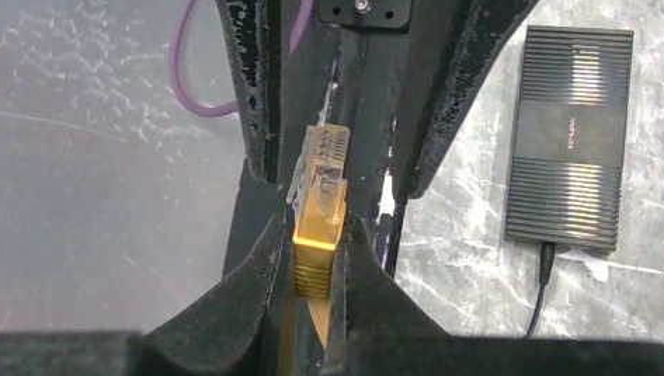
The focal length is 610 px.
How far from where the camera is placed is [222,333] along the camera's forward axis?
79 mm

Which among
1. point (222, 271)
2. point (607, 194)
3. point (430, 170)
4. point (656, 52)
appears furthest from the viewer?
point (222, 271)

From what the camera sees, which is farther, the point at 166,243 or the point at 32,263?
the point at 32,263

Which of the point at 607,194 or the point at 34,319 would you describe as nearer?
the point at 607,194

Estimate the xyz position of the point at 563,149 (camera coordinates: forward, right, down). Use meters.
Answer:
(0.377, 0.145, -0.024)

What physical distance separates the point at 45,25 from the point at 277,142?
19.67 inches

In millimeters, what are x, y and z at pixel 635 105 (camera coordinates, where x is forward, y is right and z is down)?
(393, 200, -54)

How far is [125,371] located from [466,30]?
71mm

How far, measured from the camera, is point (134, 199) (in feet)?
1.57

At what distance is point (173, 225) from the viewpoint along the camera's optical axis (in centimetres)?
46.5

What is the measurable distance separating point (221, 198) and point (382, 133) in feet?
0.42

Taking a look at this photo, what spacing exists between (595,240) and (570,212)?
2.2 centimetres

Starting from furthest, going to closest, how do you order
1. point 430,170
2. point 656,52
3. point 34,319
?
point 34,319 → point 656,52 → point 430,170

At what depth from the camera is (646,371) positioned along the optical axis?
0.03m

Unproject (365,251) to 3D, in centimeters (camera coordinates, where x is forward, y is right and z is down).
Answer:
(11.7, 0.6, 1.2)

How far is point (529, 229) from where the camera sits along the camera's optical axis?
0.37m

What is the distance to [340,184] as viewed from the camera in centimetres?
11.6

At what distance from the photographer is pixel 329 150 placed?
11.6cm

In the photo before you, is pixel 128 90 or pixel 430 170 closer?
pixel 430 170

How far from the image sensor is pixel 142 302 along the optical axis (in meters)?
0.46

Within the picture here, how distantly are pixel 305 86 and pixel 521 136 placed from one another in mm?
162

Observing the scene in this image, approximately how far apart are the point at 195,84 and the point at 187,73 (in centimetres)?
1.3

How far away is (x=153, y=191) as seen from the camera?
474 mm
